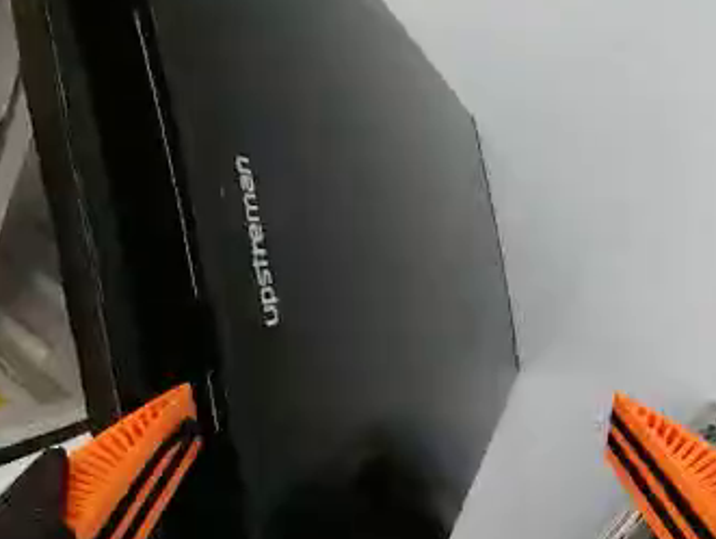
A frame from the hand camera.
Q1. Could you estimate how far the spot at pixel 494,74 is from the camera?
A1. 35.0 in

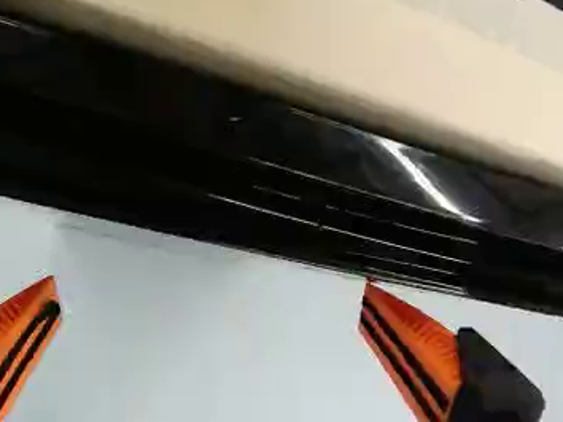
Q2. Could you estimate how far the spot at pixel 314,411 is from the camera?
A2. 38.1 in

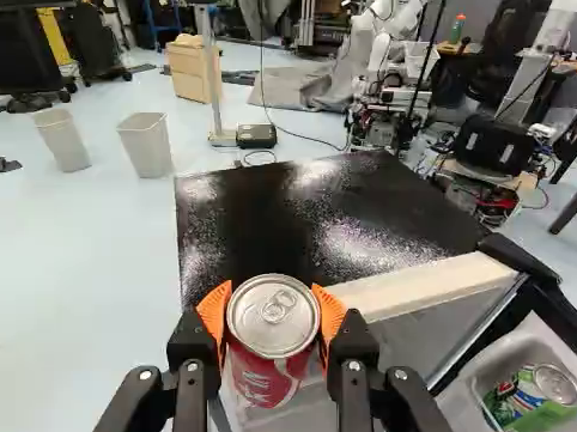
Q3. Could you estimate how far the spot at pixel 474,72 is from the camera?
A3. 94.6 in

